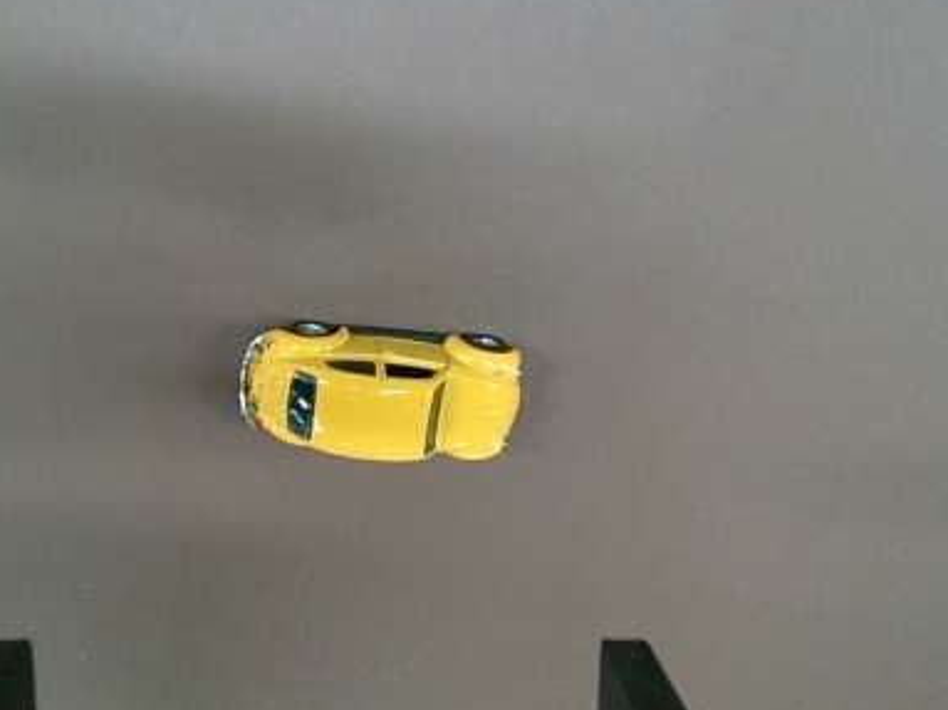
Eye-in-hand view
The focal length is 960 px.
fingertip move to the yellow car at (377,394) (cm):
1 to the right, then 1 up, then 19 forward
